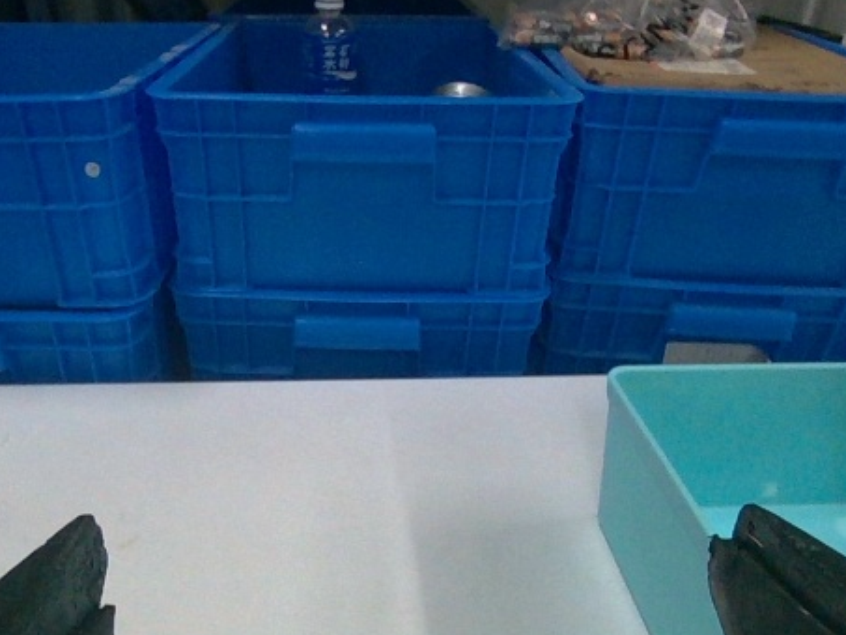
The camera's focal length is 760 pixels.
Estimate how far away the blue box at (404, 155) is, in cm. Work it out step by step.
True span ≈ 28.9 cm
Endpoints: (170, 155), (559, 155)
Apparent span = 559 - 170 = 389 px
Distance from the camera = focal length × true span / apparent span = 760 × 28.9 / 389 = 56.5 cm
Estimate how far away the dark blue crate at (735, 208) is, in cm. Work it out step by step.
True span ≈ 15.9 cm
Endpoints: (731, 283), (742, 93)
Apparent span = √((742 - 731)² + (283 - 93)²) = 190 px
Distance from the camera = focal length × true span / apparent span = 760 × 15.9 / 190 = 63.6 cm
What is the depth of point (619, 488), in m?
0.415
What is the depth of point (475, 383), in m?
0.594
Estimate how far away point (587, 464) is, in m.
0.508
